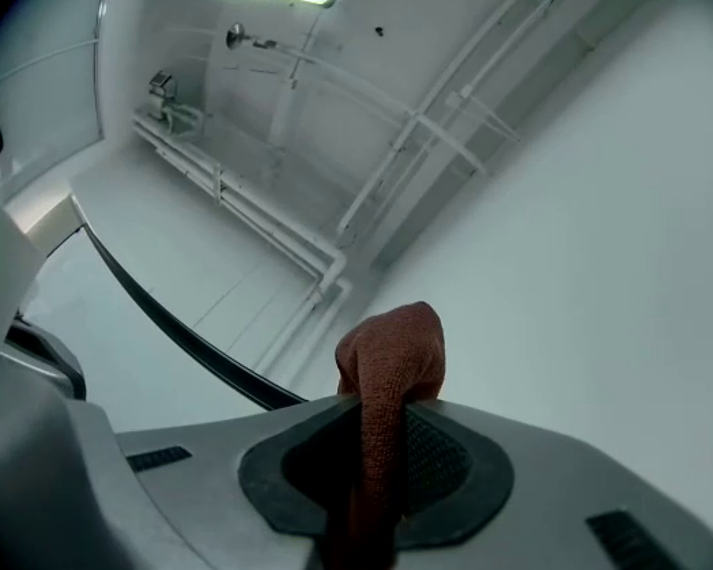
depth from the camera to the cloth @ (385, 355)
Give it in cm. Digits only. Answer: 9.7
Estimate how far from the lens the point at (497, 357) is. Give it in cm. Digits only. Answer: 31.7
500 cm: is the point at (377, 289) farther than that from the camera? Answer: Nope.
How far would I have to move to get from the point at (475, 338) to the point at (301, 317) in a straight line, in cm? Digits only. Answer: 137.9
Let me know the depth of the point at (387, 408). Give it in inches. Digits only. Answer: 3.4
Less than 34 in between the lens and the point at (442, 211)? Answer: Nope.
